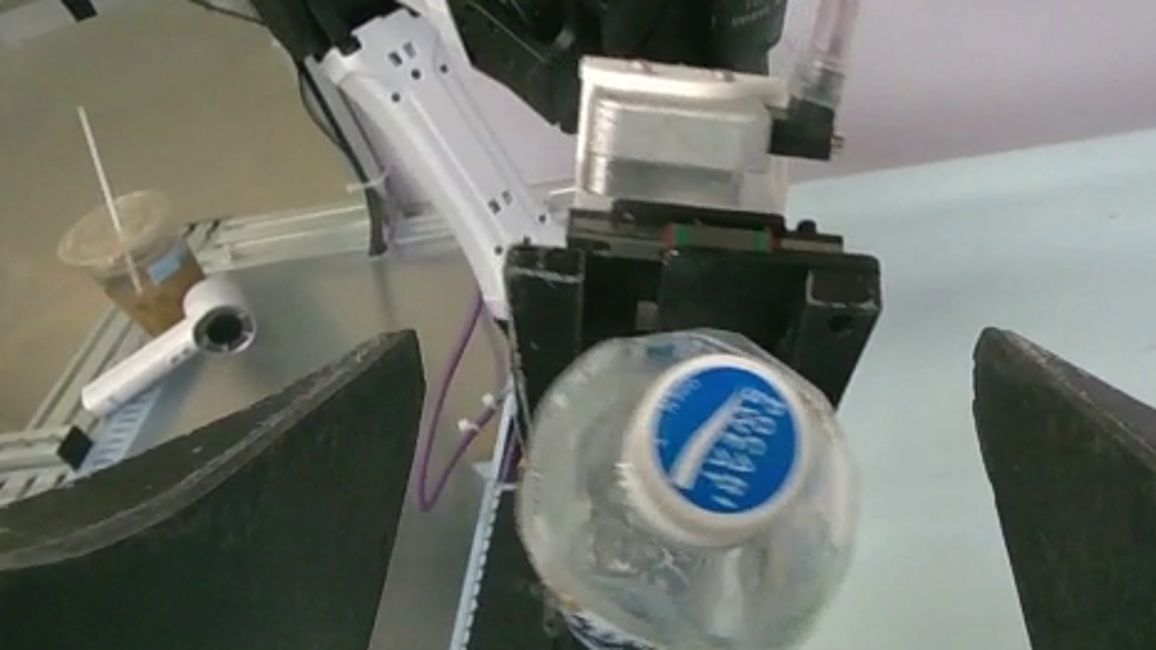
open gripper how much for the blue-white label seen at 723,427 (cm)?

2.7

Compute the depth of the blue-white label seen at 723,427 in camera coordinates. Report lengths in cm.

18.1

